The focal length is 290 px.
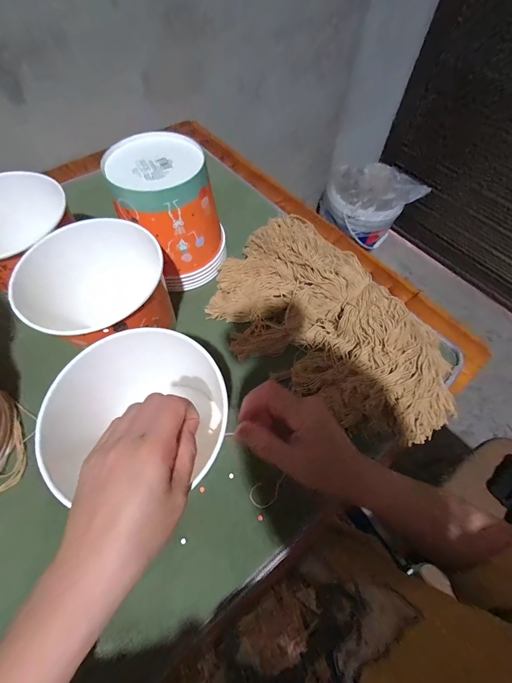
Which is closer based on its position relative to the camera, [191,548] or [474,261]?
[191,548]

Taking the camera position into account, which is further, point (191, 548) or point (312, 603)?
point (191, 548)

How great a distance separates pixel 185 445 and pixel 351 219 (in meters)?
1.157

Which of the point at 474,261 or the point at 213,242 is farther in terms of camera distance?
the point at 474,261

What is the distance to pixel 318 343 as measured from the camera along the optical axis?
16.88 inches

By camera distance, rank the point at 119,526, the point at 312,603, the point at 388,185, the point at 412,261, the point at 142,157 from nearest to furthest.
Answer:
the point at 119,526
the point at 312,603
the point at 142,157
the point at 388,185
the point at 412,261

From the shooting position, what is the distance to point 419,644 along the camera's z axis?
205 millimetres

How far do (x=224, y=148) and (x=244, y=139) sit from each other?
1.693ft

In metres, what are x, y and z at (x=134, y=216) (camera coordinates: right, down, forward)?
(-0.158, -0.162, 0.375)

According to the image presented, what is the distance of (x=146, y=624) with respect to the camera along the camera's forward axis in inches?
11.54

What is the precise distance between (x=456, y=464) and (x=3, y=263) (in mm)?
899

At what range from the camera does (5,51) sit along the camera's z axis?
0.517 metres

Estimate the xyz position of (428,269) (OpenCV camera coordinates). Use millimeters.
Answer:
(890, -370, 1489)

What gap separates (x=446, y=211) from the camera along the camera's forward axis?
1.322 metres

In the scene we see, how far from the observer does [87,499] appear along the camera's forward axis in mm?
184

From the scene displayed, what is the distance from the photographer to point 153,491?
186mm

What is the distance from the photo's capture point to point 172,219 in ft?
1.242

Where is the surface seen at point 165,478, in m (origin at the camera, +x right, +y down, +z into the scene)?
(-0.061, 0.092, 0.194)

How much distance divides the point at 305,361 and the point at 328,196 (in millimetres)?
1012

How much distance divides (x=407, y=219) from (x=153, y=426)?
68.44 inches

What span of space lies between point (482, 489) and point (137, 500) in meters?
0.737

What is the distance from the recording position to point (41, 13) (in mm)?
518

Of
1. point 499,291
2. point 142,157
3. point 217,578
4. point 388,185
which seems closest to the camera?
point 217,578
